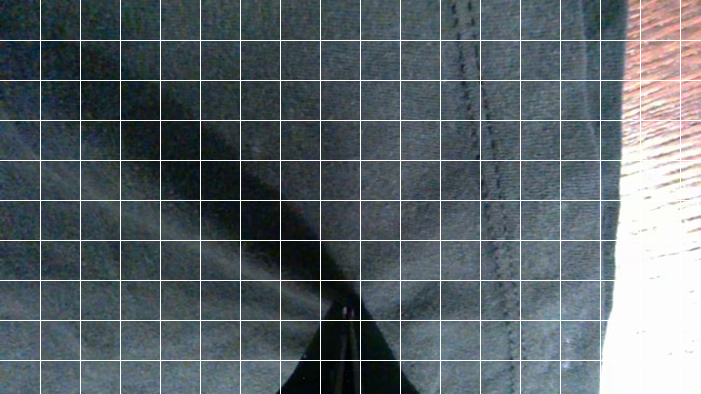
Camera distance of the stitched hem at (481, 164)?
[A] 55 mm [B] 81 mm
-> [B]
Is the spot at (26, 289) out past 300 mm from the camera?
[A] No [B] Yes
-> [A]
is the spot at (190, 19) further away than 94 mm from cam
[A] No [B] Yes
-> [A]
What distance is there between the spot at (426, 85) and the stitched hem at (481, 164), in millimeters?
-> 22 mm
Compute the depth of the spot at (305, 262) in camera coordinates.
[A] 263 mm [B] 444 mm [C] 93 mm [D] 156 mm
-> [C]
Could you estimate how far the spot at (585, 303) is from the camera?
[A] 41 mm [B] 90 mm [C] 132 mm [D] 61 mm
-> [B]
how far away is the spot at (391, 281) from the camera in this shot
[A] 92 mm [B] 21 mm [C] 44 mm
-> [A]
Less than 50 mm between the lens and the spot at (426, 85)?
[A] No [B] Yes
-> [A]
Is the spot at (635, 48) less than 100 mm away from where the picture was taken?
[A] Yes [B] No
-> [A]
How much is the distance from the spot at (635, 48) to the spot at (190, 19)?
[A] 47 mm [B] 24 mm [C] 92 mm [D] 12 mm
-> [C]
